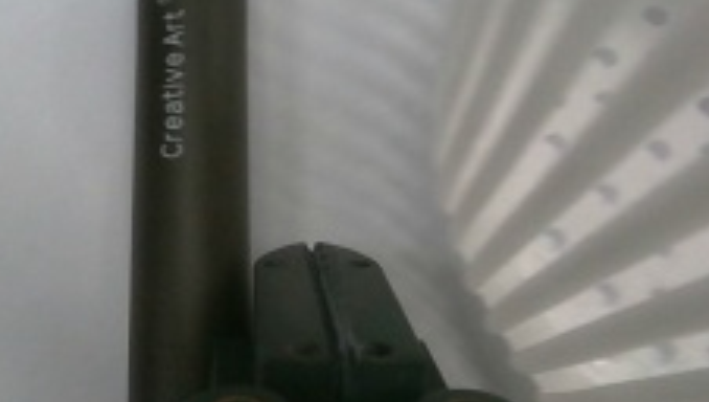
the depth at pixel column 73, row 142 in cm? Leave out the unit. 11.9
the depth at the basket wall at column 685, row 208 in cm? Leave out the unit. 12.3
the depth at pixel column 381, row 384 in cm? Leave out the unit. 7.4
